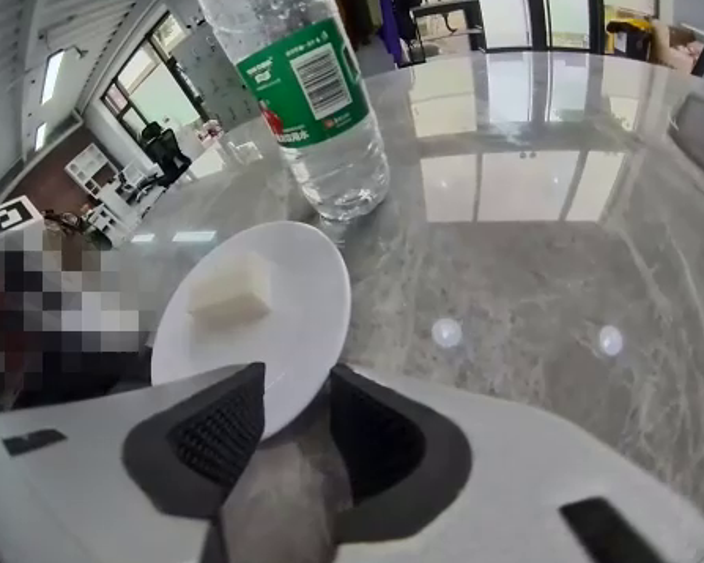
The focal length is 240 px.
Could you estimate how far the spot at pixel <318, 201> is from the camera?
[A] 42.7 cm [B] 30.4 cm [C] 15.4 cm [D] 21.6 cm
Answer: C
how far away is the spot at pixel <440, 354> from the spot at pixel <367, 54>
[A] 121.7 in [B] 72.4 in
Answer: A
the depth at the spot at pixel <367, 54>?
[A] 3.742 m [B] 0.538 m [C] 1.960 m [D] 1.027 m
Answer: C
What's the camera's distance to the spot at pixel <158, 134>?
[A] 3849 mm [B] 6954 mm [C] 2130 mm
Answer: C
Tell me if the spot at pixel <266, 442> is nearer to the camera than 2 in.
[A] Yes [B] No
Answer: B
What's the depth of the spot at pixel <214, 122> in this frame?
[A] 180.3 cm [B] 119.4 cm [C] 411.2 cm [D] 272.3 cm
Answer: D
